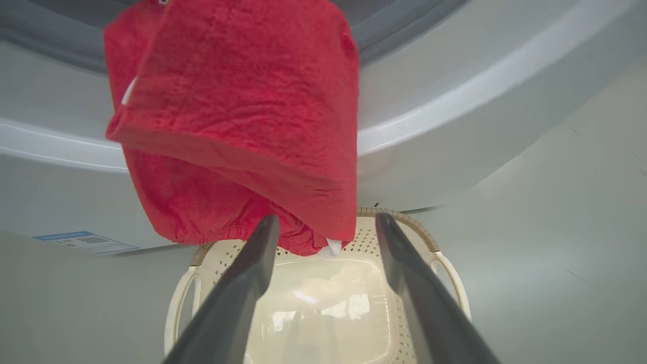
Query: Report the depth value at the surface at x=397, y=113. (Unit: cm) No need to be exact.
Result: approx. 19 cm
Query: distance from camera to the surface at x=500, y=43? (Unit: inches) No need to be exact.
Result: approx. 6 in
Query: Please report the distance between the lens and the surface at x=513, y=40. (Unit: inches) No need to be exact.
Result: approx. 6 in
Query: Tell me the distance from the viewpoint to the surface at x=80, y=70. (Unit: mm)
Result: approx. 132 mm
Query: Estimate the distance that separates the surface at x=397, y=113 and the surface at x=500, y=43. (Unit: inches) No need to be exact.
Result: approx. 3 in
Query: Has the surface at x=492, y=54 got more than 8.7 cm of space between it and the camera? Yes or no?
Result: yes
